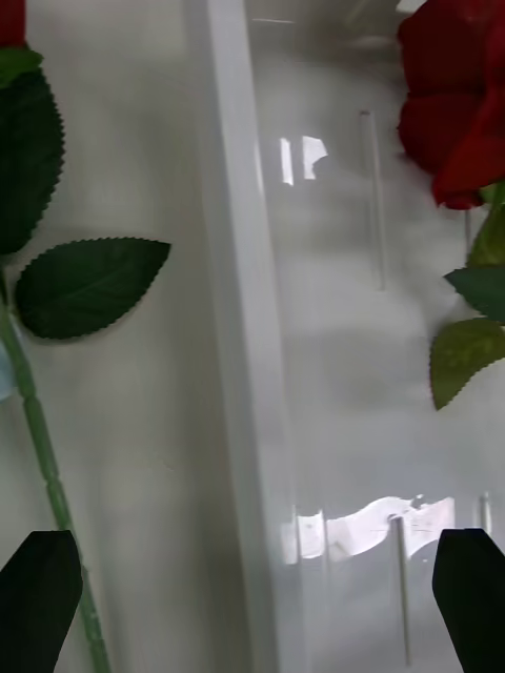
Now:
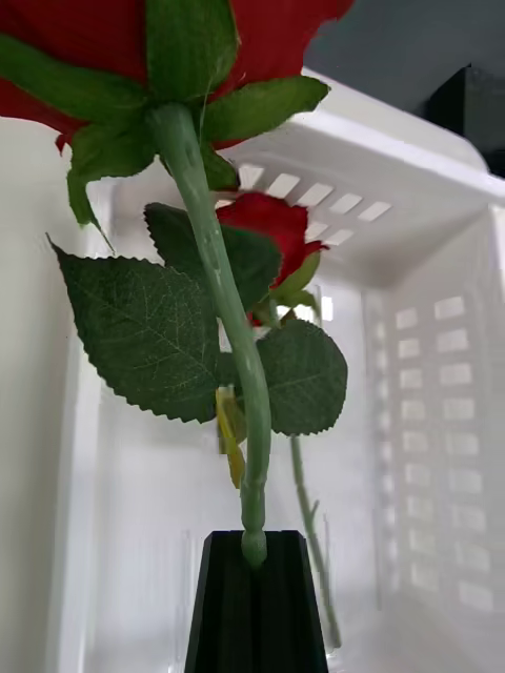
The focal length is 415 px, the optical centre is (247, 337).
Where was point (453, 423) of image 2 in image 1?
out of view
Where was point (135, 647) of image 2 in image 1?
[357, 655]
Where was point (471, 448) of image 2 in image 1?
out of view
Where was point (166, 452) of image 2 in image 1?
[369, 413]
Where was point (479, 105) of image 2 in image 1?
out of view
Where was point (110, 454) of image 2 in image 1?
[294, 427]
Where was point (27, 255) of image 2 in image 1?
[115, 127]
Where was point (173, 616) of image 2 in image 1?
[398, 616]
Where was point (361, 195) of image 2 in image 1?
out of view
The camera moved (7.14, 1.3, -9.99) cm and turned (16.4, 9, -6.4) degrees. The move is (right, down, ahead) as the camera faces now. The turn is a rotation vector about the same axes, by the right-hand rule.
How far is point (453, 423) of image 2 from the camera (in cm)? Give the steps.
Match in image 1: out of view, so can't triangulate
Estimated depth ~ 30.4 cm
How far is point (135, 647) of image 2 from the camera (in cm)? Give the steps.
Match in image 1: (357, 655)
Lens distortion: too large to triangulate
Estimated depth ~ 24.2 cm
